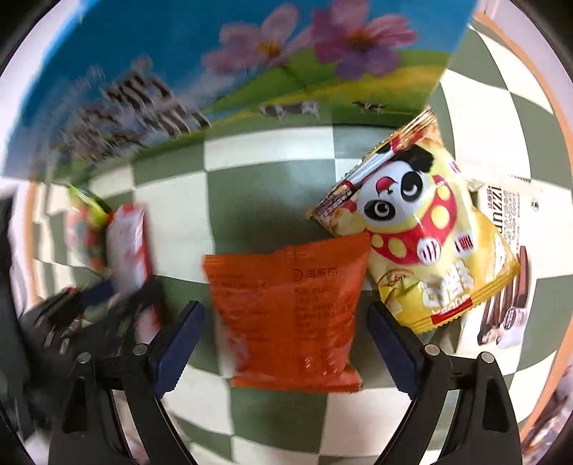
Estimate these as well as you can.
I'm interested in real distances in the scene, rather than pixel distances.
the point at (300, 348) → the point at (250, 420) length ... 109mm.
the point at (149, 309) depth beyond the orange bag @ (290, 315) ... 31mm.
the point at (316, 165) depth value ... 112mm.
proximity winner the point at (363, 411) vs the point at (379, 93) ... The point at (379, 93).
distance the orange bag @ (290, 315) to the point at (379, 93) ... 106mm.
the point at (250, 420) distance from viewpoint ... 138mm.
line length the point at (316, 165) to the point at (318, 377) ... 115mm.
